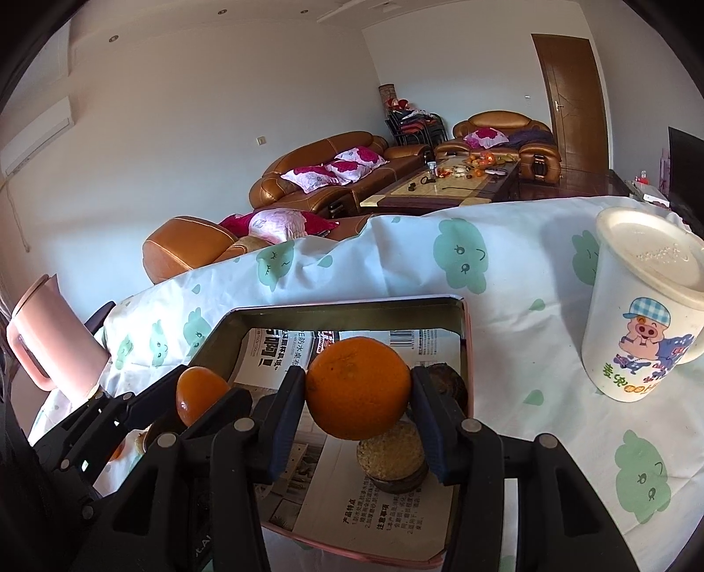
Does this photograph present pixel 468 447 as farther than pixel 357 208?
No

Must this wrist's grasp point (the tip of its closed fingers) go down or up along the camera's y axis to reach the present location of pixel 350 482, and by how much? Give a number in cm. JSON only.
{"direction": "down", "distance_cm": 6.5}

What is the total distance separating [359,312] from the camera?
0.634ft

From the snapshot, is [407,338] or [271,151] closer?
[407,338]

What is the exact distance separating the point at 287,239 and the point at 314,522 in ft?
4.064

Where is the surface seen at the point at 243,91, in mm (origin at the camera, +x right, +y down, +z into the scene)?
(-1162, -2198, 1980)

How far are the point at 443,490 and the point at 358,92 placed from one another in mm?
4348

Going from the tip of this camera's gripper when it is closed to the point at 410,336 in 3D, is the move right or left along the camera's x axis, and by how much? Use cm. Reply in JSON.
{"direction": "right", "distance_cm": 4.0}

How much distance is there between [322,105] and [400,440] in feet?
12.123

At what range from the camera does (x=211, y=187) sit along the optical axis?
2.102 meters

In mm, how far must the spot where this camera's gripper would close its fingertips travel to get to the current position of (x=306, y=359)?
95

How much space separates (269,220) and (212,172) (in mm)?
1447

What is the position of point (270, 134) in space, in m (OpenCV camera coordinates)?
(-0.905, -1.798, 2.384)

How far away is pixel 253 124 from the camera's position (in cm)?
221.0

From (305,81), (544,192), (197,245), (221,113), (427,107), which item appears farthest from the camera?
(427,107)

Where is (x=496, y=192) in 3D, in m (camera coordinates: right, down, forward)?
(0.769, -0.600, 1.243)

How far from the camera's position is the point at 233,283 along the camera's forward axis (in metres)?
0.260

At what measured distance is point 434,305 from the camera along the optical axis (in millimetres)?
173

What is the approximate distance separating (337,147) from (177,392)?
126.55 inches

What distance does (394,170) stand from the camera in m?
2.497

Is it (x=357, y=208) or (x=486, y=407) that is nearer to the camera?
(x=486, y=407)

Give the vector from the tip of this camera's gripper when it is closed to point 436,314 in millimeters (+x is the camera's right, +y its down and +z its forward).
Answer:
(54, -28, 49)

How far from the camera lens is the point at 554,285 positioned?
17.1cm

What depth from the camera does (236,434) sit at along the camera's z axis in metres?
0.069

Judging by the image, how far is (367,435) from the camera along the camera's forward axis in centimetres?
10.1

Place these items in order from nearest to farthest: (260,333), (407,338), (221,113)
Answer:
(407,338) < (260,333) < (221,113)

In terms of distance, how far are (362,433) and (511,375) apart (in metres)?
0.111
